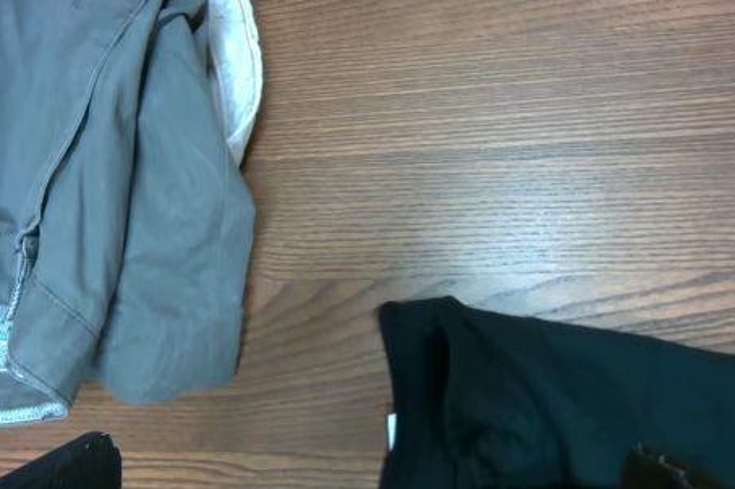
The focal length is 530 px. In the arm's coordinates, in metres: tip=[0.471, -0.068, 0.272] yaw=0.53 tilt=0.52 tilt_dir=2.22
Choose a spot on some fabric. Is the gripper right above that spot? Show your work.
Fabric: pixel (530, 399)
Going straight down, the gripper lands at: (398, 350)
Error right in the image ≈ 0.086 m
Error up in the image ≈ -0.029 m
Image right, in the arm's axes = (cos(yaw), sin(yaw)) = (cos(0.53), sin(0.53)) = (0.863, 0.506)
Image up, in the arm's axes = (-sin(yaw), cos(yaw)) = (-0.506, 0.863)
Move = error right × image right + error up × image up = 0.086 × (0.863, 0.506) + (-0.029) × (-0.506, 0.863) = (0.089, 0.018) m
New position = tip + move = (0.471, -0.068) + (0.089, 0.018) = (0.560, -0.050) m
Length of the move = √(0.089² + 0.018²) = 0.091 m
Lined up (within 0.02 m)? 0.091 ≥ 0.02, so no
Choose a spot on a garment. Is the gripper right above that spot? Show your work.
Garment: pixel (55, 214)
Going straight down, the gripper lands at: (398, 350)
Error right in the image ≈ -0.176 m
Error up in the image ≈ 0.076 m
Image right, in the arm's axes = (cos(yaw), sin(yaw)) = (cos(0.53), sin(0.53)) = (0.863, 0.506)
Image up, in the arm's axes = (-sin(yaw), cos(yaw)) = (-0.506, 0.863)
Move = error right × image right + error up × image up = -0.176 × (0.863, 0.506) + 0.076 × (-0.506, 0.863) = (-0.190, -0.023) m
New position = tip + move = (0.471, -0.068) + (-0.190, -0.023) = (0.281, -0.091) m
Length of the move = √((-0.190)² + (-0.023)²) = 0.191 m
Lined up (within 0.02 m)? 0.191 ≥ 0.02, so no
